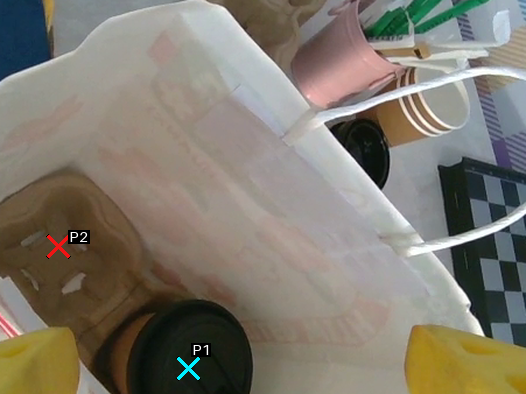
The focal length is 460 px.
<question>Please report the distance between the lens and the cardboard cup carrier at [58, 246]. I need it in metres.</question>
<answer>0.371 meters</answer>
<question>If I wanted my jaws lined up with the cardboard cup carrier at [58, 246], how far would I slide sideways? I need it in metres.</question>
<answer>0.145 meters to the left</answer>
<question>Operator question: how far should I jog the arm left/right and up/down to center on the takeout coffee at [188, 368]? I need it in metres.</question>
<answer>0.031 meters to the left and 0.161 meters down</answer>
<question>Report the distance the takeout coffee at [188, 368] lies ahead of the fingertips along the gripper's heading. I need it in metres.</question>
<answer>0.136 meters</answer>
